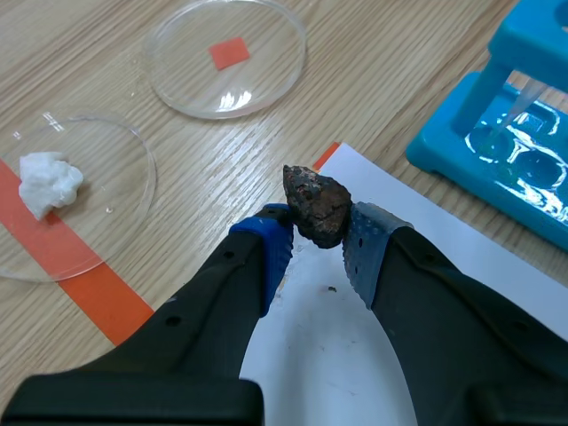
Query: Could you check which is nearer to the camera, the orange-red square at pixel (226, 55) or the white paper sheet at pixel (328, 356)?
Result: the white paper sheet
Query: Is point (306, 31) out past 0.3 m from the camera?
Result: nope
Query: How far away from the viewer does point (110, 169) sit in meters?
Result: 0.176 m
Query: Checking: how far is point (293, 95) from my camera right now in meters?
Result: 0.187 m
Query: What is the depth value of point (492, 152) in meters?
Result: 0.150 m
